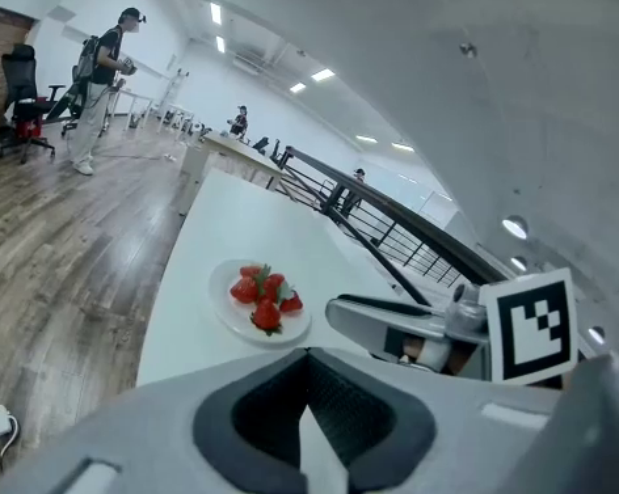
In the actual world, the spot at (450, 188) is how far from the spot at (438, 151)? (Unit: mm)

Roughly 1180 mm in a straight line.

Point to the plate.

(227, 313)

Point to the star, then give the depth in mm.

The camera can't see the star from here.

